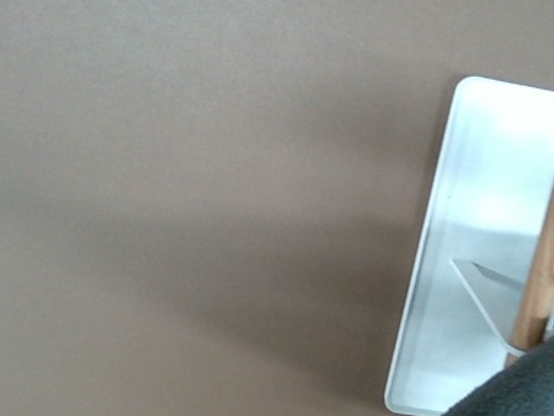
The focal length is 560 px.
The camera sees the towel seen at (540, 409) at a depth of 8 inches.
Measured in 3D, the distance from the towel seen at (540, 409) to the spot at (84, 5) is 13 inches.
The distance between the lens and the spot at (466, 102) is 14 inches.
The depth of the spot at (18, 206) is 16 inches.
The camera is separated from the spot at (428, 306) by 15 inches.
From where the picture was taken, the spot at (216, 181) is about 15 inches away.
